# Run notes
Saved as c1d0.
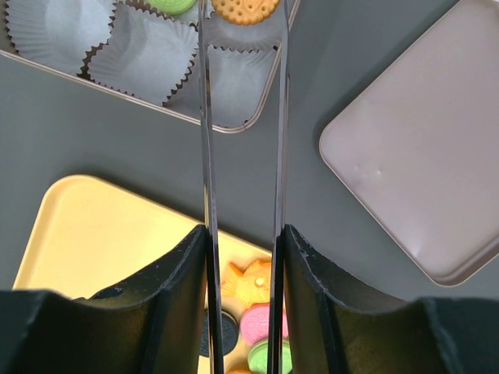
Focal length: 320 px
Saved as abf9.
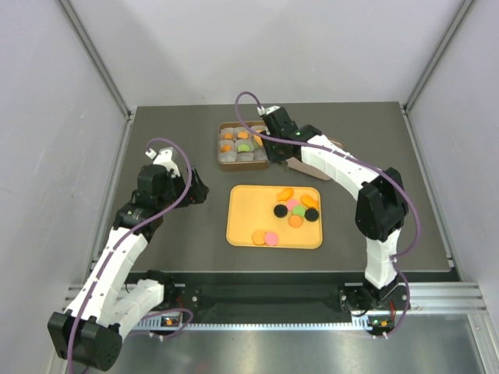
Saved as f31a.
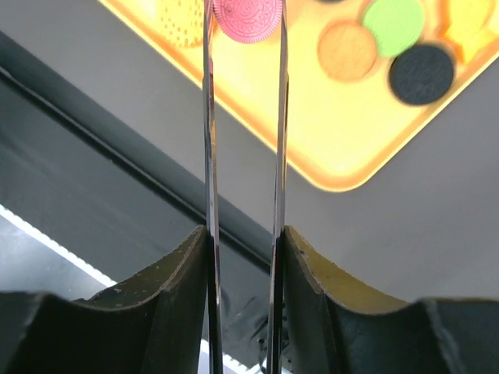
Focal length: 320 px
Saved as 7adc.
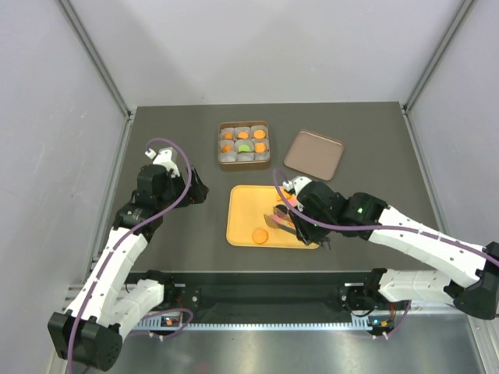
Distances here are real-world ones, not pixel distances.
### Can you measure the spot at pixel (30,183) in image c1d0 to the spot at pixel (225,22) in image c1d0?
20.8 cm

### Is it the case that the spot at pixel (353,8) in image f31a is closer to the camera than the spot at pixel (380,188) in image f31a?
yes

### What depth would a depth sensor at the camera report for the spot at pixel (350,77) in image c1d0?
25.7 cm

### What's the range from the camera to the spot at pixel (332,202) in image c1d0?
27.5 cm

